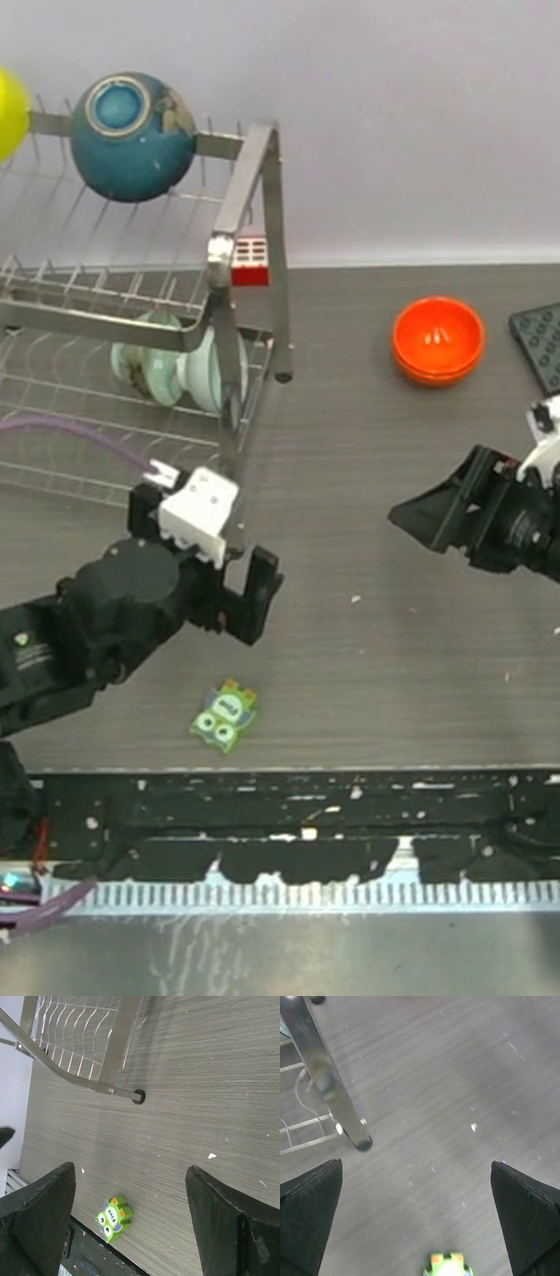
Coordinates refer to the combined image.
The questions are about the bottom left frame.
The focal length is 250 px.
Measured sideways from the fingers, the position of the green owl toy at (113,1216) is 3 cm to the left.
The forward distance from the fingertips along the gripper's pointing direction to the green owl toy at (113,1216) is 8 cm.
